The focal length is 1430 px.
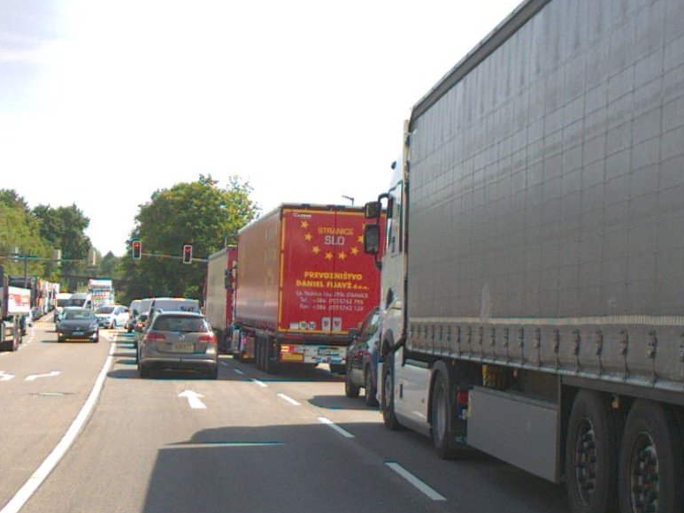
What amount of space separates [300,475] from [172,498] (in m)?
2.02

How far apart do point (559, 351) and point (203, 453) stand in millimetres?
6083

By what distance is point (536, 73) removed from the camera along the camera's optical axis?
1161 centimetres

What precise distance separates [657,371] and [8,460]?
8.16m

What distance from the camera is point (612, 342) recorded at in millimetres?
9268

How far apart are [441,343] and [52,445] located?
459cm

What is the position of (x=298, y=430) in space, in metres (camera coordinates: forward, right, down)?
(18.77, -0.57, 2.19)

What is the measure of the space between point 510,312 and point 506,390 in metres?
1.07

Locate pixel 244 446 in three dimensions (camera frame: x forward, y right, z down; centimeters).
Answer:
(1662, -114, 212)

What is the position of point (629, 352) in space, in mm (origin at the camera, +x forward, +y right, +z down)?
(8797, 1745, 560)

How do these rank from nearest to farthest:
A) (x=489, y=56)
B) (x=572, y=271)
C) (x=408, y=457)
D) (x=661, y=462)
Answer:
(x=661, y=462) < (x=572, y=271) < (x=489, y=56) < (x=408, y=457)

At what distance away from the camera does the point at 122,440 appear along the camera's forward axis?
16.9 metres

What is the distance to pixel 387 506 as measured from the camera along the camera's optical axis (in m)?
11.5

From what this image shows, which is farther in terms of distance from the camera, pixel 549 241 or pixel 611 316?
pixel 549 241

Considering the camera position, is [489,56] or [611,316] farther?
[489,56]

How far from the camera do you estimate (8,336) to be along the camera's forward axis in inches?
1861

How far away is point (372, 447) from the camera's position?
16.4m

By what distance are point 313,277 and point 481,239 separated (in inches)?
798

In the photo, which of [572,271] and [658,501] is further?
[572,271]

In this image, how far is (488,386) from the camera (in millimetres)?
14116

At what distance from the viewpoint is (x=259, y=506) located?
37.4 feet

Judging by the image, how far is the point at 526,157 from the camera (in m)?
12.0

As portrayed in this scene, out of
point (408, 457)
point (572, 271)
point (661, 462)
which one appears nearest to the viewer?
point (661, 462)
